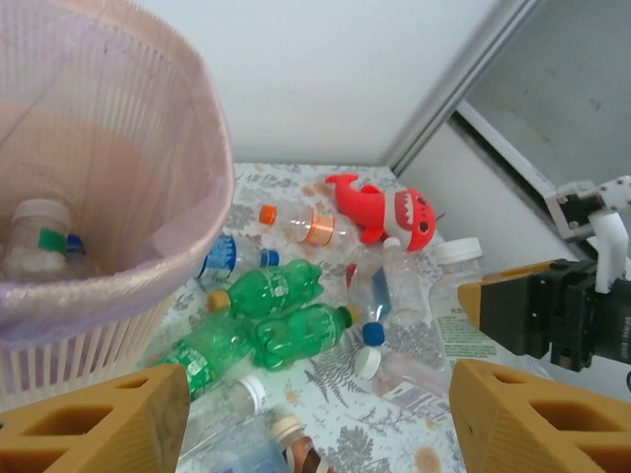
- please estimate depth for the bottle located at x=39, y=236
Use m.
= 0.313
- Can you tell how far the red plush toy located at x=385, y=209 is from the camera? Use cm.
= 70.9
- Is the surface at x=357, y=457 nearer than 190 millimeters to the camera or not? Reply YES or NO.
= NO
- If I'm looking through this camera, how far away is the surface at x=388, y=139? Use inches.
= 38.8
